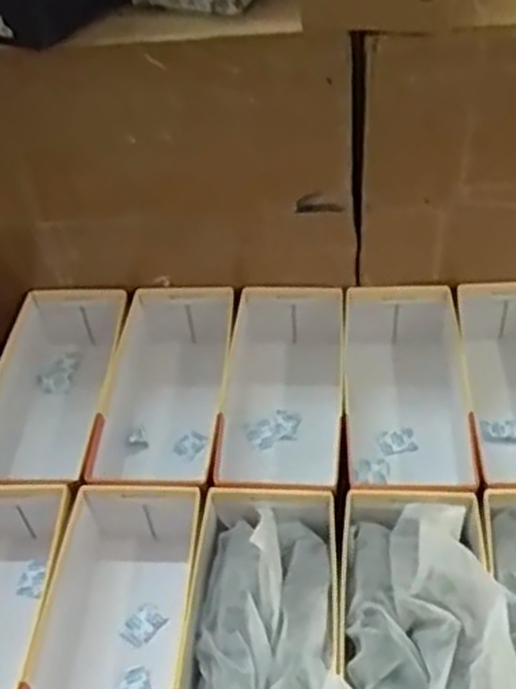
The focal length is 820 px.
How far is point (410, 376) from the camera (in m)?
0.853
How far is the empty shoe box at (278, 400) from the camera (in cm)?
93.0
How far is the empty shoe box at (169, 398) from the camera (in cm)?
93.6
